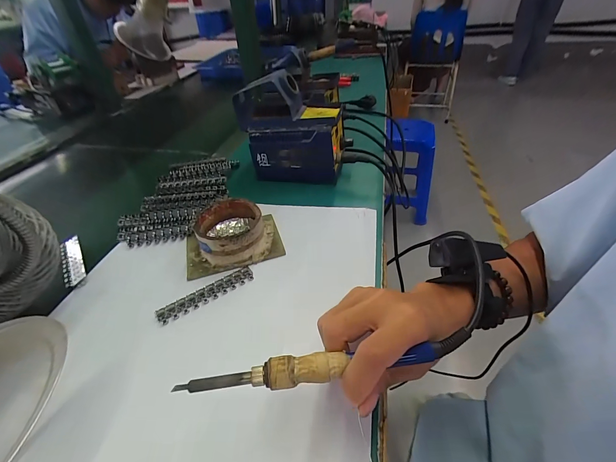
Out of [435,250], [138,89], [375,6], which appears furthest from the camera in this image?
[375,6]

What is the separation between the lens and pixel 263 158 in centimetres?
48.8

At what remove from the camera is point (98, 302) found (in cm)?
33.1

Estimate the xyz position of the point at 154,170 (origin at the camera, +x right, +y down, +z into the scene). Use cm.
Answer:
(-31.3, -12.3, 60.2)

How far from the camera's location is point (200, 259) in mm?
372

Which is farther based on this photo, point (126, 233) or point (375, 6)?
point (375, 6)

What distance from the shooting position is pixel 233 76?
102.9 centimetres

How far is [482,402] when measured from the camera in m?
0.326

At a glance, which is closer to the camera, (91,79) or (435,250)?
(435,250)

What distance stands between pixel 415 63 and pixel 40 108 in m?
2.163

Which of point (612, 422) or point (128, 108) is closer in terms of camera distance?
point (612, 422)

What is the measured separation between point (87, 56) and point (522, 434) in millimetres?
1120

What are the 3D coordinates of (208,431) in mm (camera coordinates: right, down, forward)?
(-77, 155, 228)

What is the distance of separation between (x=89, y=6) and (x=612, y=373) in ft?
5.604

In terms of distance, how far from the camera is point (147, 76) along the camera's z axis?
1.044 meters

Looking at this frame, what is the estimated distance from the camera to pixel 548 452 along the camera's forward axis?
22.4 centimetres

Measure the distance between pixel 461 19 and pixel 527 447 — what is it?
229.1 cm

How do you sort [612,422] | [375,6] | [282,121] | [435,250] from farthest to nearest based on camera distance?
[375,6] → [282,121] → [435,250] → [612,422]

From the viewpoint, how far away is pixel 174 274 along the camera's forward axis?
0.362 meters

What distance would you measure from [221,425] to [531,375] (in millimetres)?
271

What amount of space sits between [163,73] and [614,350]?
4.256ft

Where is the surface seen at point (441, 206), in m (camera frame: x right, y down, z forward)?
(0.914, -0.166, 2.020)

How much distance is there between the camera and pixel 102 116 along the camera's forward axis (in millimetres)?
827
